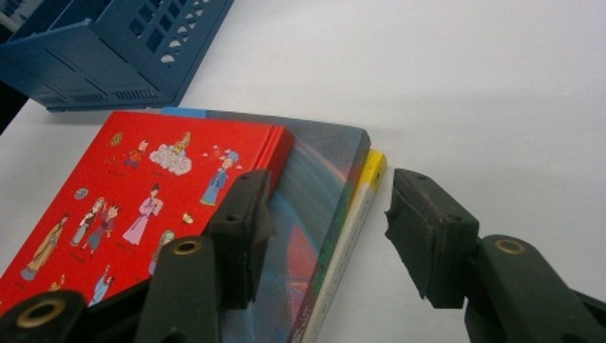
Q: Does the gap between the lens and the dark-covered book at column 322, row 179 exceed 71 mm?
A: Yes.
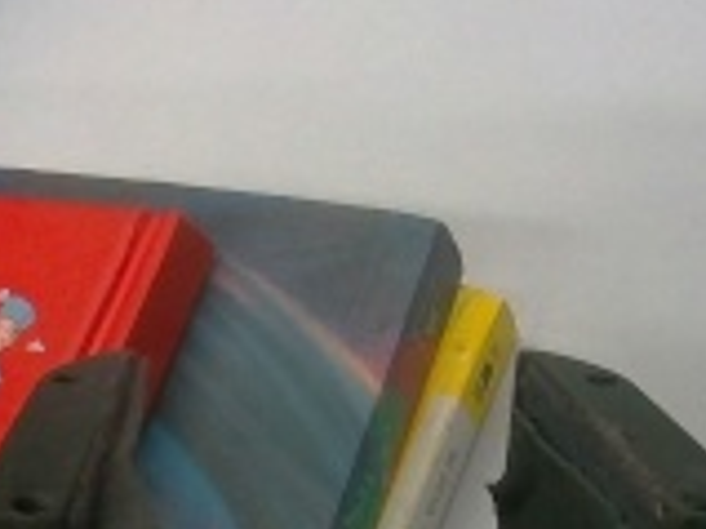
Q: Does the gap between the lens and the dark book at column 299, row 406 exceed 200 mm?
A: No.
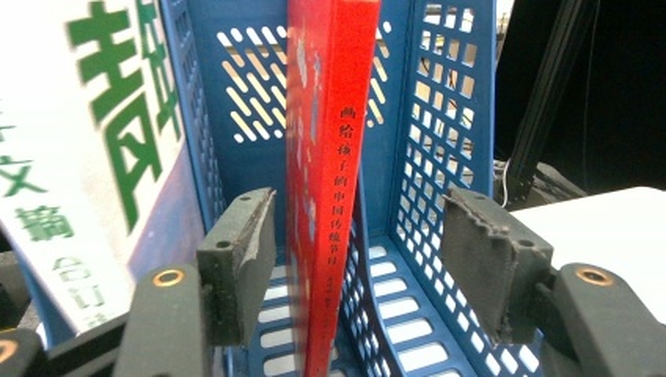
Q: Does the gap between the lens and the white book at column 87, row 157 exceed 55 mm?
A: Yes.
